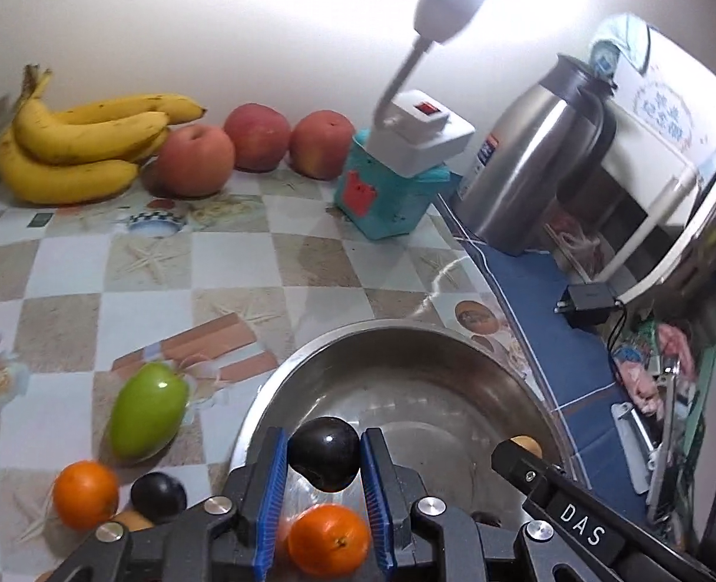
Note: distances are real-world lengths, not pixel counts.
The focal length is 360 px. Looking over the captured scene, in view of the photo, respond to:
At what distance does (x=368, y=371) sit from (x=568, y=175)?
29.7 centimetres

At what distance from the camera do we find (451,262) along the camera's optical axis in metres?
0.377

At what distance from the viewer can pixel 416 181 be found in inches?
11.85

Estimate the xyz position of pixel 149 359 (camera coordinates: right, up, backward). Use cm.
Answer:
(-12.7, -3.9, -19.3)

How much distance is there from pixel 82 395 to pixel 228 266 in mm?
142

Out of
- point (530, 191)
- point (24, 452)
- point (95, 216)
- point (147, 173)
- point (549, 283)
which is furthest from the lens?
point (549, 283)

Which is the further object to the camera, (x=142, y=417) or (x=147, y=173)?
(x=147, y=173)

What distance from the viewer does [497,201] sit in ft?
1.390

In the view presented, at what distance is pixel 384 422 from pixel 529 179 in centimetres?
34.1

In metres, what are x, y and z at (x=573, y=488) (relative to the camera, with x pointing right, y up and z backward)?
(0.076, -0.062, -0.093)

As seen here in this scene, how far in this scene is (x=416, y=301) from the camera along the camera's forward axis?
0.314 metres

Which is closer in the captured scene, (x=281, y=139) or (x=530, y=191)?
(x=281, y=139)

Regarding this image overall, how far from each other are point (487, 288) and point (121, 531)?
37.4cm

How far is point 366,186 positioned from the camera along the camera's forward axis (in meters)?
0.325

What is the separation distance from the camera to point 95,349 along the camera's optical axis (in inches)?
7.12

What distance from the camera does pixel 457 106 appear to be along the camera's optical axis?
1.594 ft

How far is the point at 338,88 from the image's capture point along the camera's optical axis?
41.3 cm

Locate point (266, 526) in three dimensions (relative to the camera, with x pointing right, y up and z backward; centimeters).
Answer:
(-1.9, -5.1, -6.4)

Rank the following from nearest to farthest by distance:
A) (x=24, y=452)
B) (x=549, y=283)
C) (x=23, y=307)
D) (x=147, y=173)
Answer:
(x=24, y=452)
(x=23, y=307)
(x=147, y=173)
(x=549, y=283)

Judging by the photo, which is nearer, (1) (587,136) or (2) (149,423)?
(2) (149,423)

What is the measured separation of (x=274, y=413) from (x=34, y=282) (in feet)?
0.684

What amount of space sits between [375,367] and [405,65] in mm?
194

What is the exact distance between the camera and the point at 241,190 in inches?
13.26
